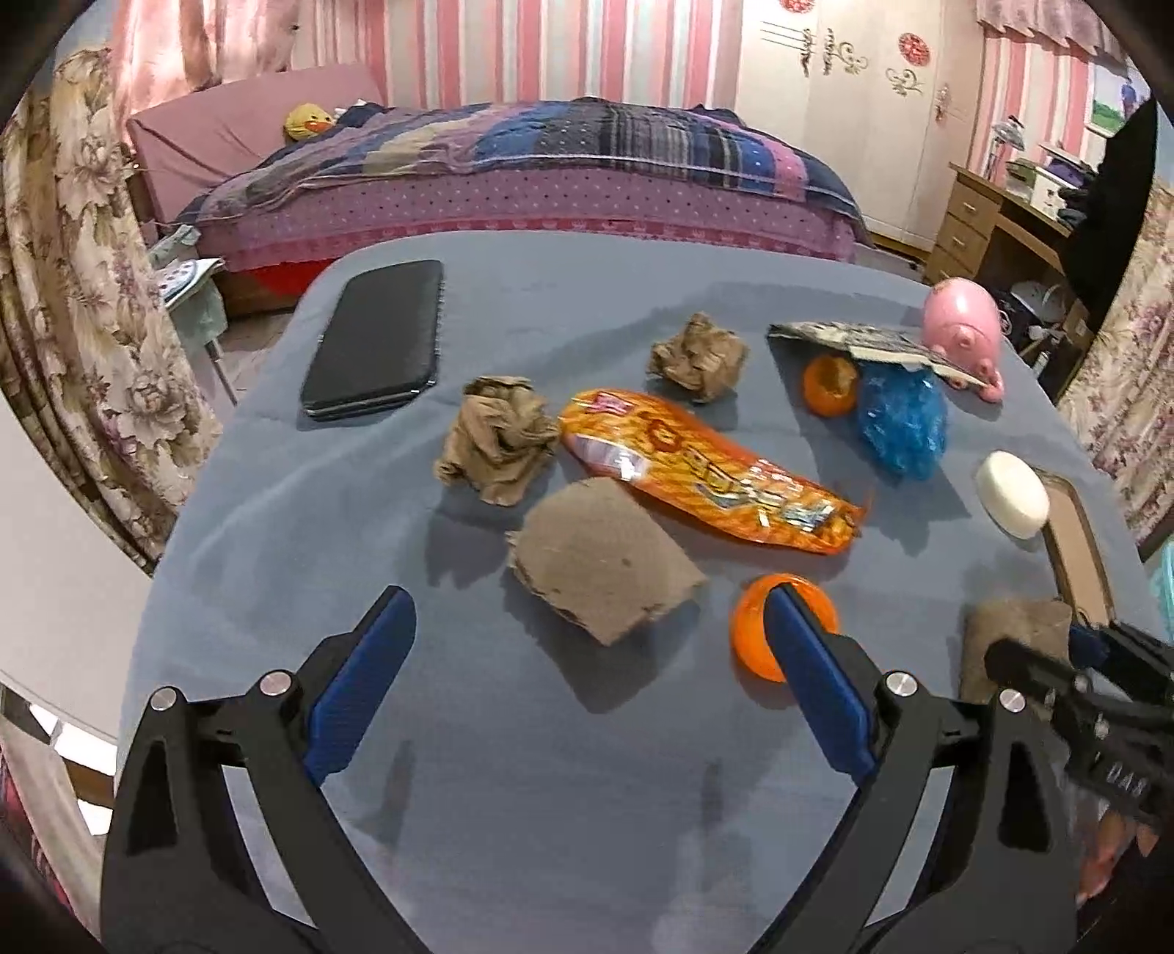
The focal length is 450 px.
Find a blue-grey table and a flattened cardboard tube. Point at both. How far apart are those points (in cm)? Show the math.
Blue-grey table: pixel (514, 771), depth ~ 11.7 cm
Flattened cardboard tube: pixel (602, 569), depth ~ 14.4 cm
Offset across the image ~ 6.8 cm
Depth offset = 14.4 - 11.7 = 2.7 cm
Straight-line distance = sqrt(offset across the image**2 + depth offset**2) = sqrt(6.8**2 + 2.7**2) = 7.3 cm
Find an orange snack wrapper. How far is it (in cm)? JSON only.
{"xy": [705, 470], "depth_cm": 19.4}
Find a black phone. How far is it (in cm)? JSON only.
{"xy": [378, 338], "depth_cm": 24.2}
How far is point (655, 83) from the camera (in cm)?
203.3
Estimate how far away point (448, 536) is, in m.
0.17
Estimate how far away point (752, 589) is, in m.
0.15
